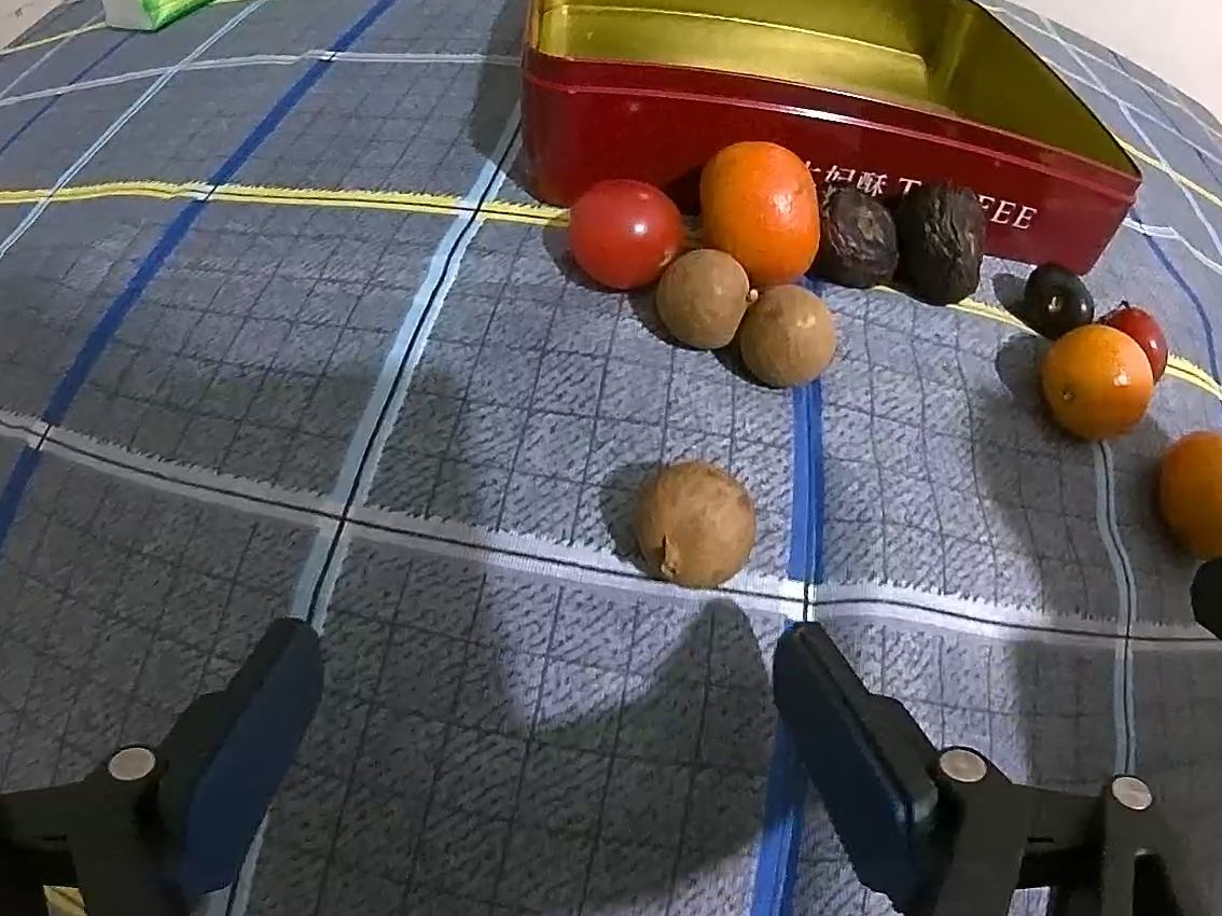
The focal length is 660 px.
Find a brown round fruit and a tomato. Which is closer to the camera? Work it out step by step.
Brown round fruit: at (695, 522), depth ≈ 12.3 cm
Tomato: at (624, 224), depth ≈ 16.3 cm
Depths: 12.3 < 16.3
Answer: brown round fruit
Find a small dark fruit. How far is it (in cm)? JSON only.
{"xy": [1055, 297], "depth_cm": 16.6}
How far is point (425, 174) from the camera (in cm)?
21.0
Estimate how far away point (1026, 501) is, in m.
0.145
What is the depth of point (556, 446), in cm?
15.4
